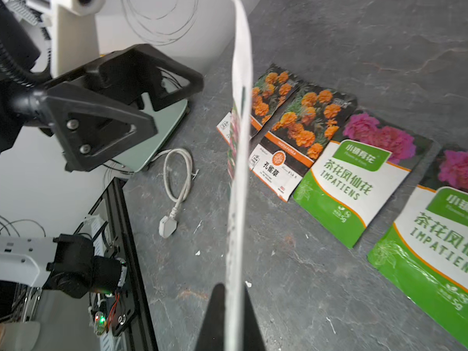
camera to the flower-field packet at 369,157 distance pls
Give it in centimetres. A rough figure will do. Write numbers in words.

thirty-three centimetres

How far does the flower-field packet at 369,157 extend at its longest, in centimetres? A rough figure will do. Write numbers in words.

fifteen centimetres

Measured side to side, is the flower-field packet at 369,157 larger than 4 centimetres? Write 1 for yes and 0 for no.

1

